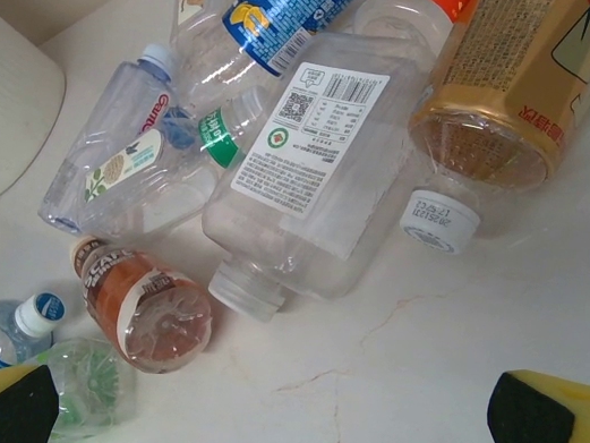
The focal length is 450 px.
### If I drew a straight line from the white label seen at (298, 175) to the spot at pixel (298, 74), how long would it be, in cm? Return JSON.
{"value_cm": 6.5}

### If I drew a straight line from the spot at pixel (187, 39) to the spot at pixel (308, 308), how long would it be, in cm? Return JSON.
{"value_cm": 22.3}

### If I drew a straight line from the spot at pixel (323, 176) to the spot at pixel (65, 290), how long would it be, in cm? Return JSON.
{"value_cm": 28.5}

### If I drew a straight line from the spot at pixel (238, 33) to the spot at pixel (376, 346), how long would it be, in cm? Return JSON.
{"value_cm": 21.2}

